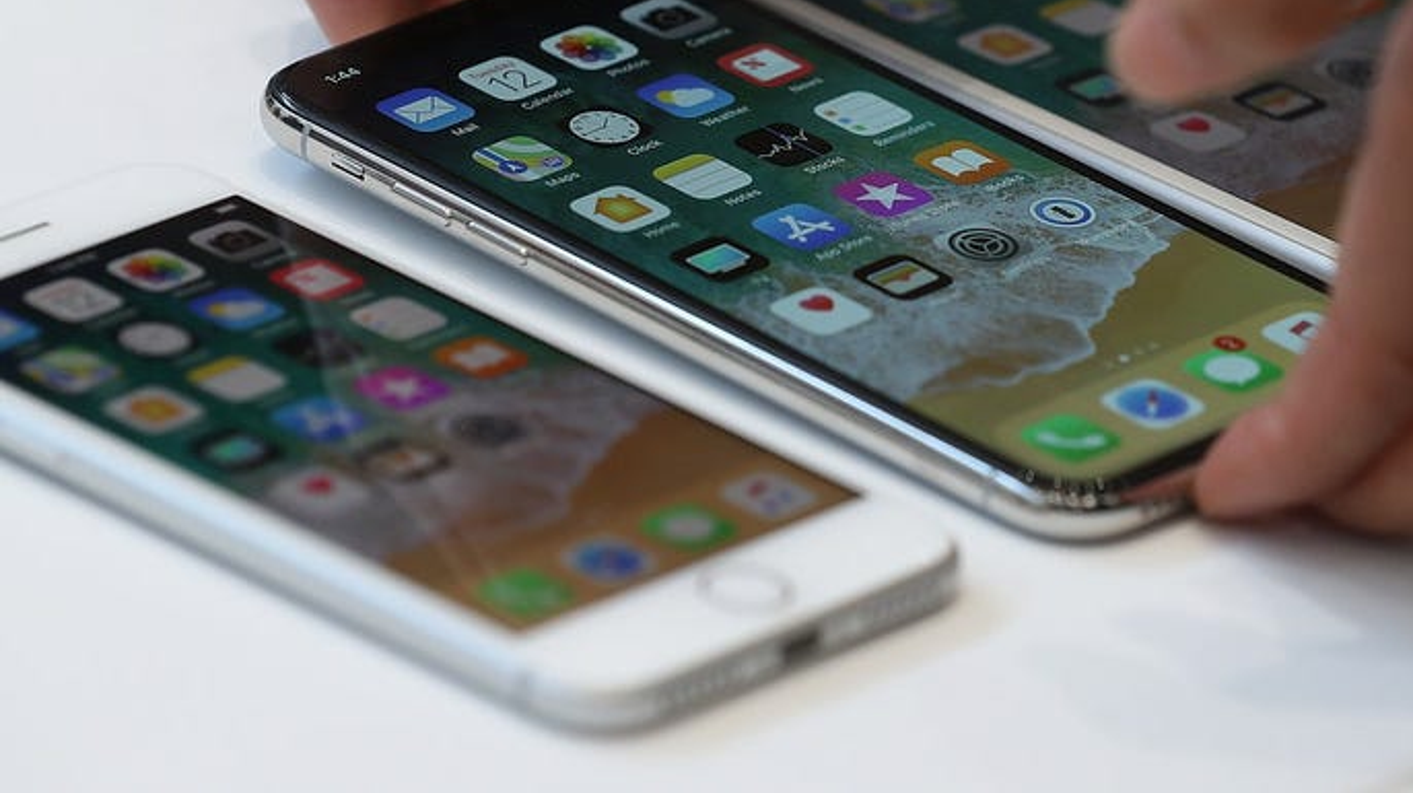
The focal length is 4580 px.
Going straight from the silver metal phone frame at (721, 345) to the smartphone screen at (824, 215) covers 31 millimeters.
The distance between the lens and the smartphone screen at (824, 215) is 563 millimeters.
